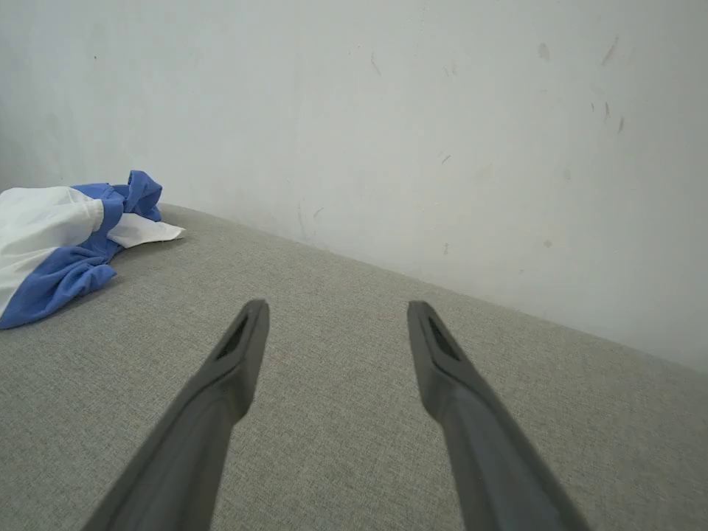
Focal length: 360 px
Question: How far away from the viewer does pixel (262, 448) sit in centimeters?
Answer: 21.9 cm

Question: Tell me the distance from the viewpoint to pixel (248, 323). (Unit: centimeters)
Answer: 9.7 cm

Question: Give an estimate of the distance between pixel (335, 258) and pixel (248, 323). (Unit: centimeters)
Answer: 35.9 cm

Question: Now determine: pixel (139, 47) or pixel (161, 467), which is farther from the camera?
Answer: Pixel (139, 47)

Question: Can you tell me whether pixel (602, 182) or pixel (203, 344) is closer to the camera?
Answer: Pixel (203, 344)

Question: From this vantage point, how far off is pixel (335, 258) in centimeters?
Answer: 45.4 cm

